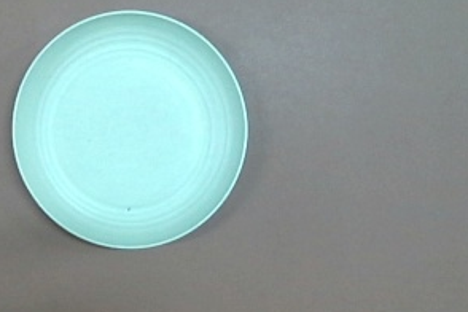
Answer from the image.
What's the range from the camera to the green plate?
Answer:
Roughly 60.5 cm.
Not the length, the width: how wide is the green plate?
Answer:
Roughly 22.6 cm.
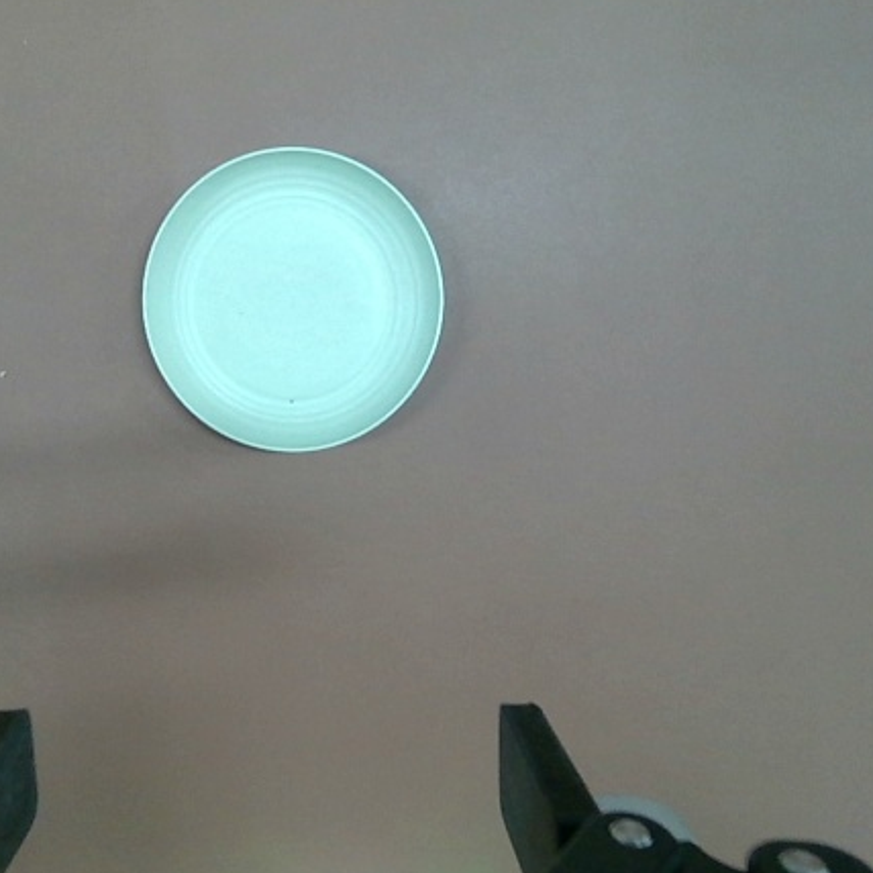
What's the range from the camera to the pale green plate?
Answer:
Roughly 60.6 cm.
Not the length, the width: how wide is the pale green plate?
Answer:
Roughly 22.6 cm.
